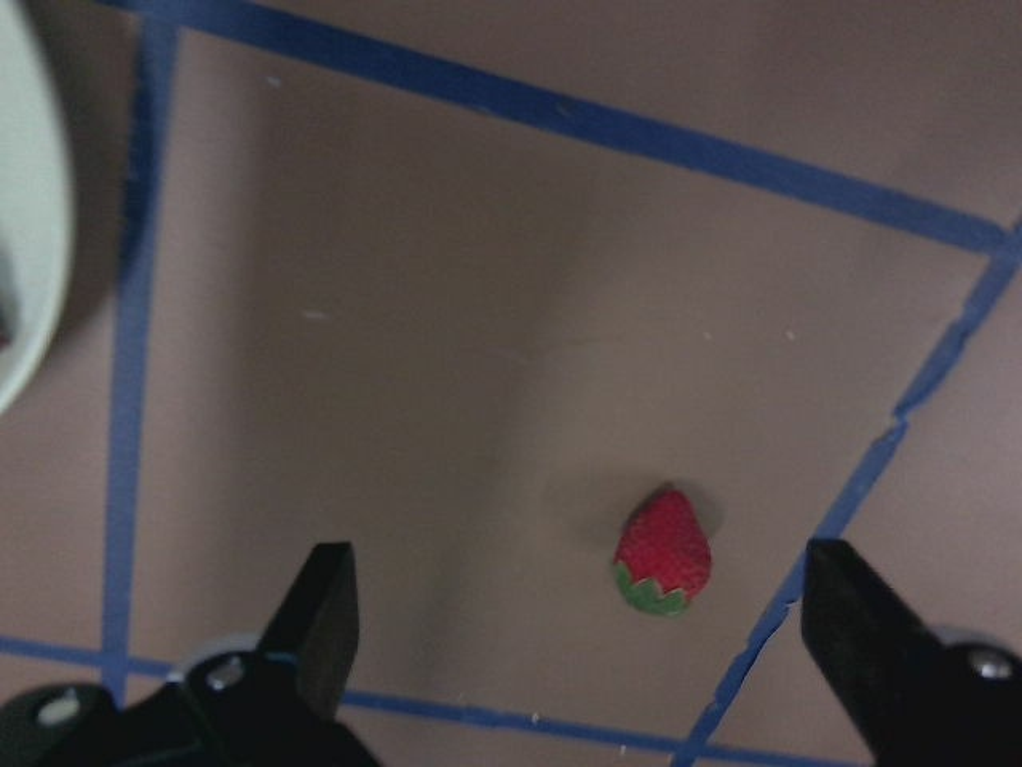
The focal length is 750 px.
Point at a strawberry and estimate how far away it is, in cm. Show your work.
Pixel: (661, 558)
Edges: (625, 596), (697, 523)
Apparent size = sqrt((697 - 625)^2 + (596 - 523)^2) = 103 px
Real size: about 3.3 cm
Distance from the camera = focal length * real size / apparent size = 750 * 3.3 / 103 = 24.0 cm
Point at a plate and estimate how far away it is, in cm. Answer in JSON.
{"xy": [37, 206], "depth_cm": 17.8}
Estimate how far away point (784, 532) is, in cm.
26.5
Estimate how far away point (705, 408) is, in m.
0.238
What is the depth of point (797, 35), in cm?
18.4
